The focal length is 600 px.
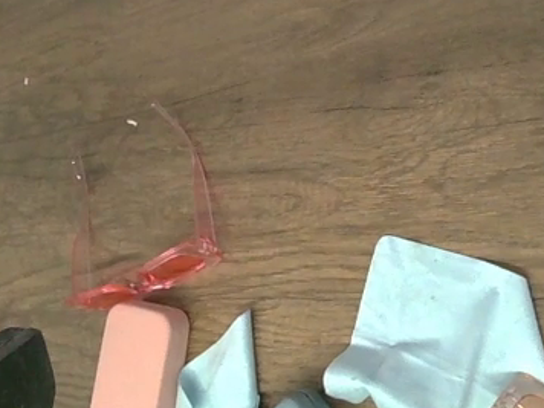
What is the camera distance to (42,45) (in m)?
0.663

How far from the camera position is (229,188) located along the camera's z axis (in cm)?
49.2

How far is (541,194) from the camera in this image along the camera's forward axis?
359mm

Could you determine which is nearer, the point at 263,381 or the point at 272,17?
the point at 263,381

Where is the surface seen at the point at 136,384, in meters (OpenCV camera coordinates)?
(-0.103, 0.137, 0.479)

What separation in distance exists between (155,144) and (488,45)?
302 millimetres

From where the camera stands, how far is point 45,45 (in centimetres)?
65.9

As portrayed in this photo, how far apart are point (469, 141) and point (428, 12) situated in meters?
0.102

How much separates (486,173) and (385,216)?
0.247ft

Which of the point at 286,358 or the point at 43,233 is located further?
the point at 43,233

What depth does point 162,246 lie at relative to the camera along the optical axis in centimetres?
52.3

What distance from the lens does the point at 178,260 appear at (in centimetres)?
47.0

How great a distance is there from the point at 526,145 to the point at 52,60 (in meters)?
0.502

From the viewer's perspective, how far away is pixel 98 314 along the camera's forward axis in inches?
21.82

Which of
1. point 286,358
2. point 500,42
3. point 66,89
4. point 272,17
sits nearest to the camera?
point 500,42

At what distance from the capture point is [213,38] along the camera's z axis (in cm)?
52.5

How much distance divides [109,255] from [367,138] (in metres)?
0.268

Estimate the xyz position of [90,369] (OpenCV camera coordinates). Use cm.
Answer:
(-15.8, 14.4, 55.0)

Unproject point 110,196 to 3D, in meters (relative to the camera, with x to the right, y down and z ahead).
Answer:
(-0.149, -0.008, 0.568)

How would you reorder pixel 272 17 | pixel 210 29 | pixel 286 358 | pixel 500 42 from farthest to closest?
1. pixel 210 29
2. pixel 272 17
3. pixel 286 358
4. pixel 500 42

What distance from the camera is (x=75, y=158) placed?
1.980 ft

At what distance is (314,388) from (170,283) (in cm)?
15.0

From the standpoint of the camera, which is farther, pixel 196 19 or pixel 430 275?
pixel 196 19
